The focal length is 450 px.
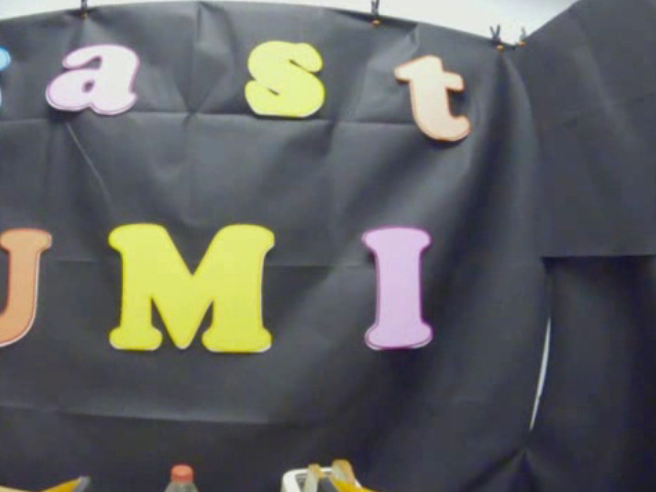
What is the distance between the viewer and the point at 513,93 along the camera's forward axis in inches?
46.54

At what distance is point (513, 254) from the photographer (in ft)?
3.616

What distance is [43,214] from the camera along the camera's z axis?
867 millimetres

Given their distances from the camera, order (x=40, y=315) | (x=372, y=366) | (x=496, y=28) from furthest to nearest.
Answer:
(x=496, y=28) → (x=372, y=366) → (x=40, y=315)

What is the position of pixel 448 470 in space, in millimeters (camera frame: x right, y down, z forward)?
(350, 636, 987)

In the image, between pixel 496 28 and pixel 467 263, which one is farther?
pixel 496 28

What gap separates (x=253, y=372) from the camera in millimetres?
933

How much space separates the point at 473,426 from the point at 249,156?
94.4cm

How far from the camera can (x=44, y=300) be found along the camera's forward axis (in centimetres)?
83.3

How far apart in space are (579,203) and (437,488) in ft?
2.929

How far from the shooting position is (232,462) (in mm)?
874

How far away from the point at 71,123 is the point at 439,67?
1019mm

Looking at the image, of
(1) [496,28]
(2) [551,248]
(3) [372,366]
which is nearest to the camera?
(3) [372,366]

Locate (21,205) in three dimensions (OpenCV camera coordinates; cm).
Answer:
(-69.6, -13.0, 85.3)

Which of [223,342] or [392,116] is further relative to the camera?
[392,116]

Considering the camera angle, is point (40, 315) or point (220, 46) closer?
point (40, 315)

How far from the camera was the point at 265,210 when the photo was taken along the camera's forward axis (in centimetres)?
101.6

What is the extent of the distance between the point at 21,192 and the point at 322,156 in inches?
28.93

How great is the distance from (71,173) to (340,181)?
640 mm

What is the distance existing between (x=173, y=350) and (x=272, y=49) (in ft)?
3.019

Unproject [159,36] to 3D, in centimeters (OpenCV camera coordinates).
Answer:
(-40.7, -67.0, 102.3)

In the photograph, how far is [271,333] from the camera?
0.965 metres

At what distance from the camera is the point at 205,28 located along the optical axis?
1.054 m
